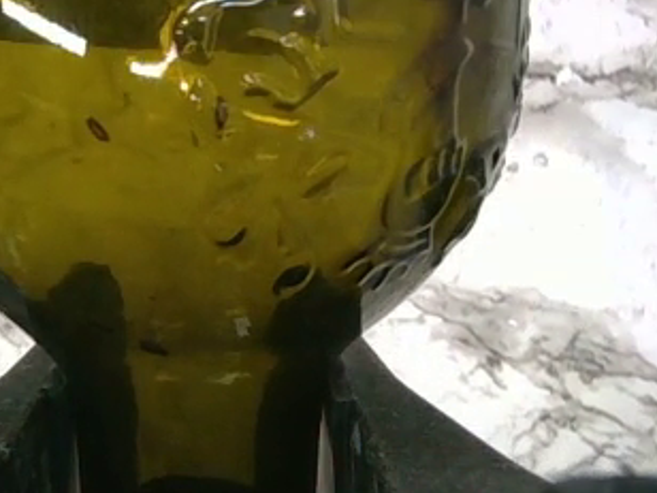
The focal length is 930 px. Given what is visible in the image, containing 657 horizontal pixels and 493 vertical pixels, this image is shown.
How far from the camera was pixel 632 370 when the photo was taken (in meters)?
0.39

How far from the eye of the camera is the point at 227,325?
0.10 m

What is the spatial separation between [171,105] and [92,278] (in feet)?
0.07

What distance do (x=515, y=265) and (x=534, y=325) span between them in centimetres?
2.6

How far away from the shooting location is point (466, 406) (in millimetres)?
394

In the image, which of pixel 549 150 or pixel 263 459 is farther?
pixel 549 150

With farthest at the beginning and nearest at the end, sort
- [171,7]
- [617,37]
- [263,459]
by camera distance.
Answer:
[617,37] → [263,459] → [171,7]

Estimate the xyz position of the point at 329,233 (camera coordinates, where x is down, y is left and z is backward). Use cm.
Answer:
(-0.1, 0.0, -9.8)

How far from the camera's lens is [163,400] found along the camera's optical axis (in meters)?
0.11

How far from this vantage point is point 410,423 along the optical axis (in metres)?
0.10

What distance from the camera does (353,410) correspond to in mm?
99

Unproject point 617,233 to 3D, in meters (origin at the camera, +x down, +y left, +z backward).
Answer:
(-0.006, -0.117, -0.390)

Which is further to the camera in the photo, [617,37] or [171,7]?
[617,37]

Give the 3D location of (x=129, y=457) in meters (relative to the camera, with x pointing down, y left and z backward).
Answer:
(0.025, 0.024, -0.110)

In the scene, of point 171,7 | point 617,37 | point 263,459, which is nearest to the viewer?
point 171,7

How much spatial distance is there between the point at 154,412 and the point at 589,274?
31.1 cm

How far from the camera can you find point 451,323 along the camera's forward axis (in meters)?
0.40

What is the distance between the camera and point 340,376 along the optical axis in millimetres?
110

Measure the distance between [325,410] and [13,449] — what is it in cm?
4.3

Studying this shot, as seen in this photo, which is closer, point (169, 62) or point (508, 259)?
point (169, 62)

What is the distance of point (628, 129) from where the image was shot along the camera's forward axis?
1.287 feet

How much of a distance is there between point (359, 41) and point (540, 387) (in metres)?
0.32
